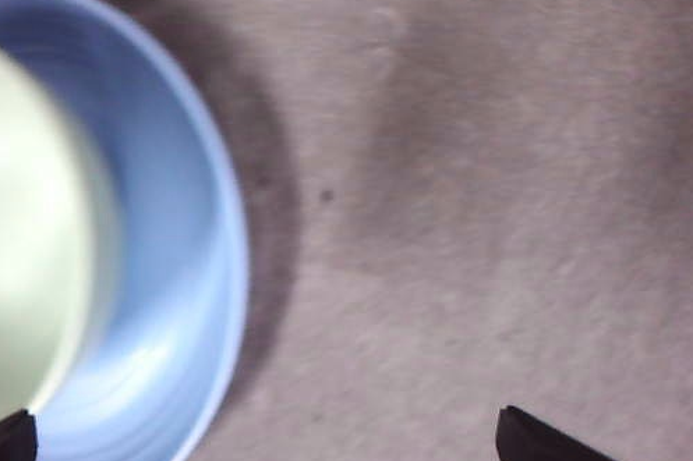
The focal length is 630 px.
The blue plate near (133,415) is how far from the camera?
about 24.1 cm
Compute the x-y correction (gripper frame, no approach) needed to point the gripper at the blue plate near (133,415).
left by 5.2 cm, down by 6.4 cm
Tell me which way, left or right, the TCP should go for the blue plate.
left
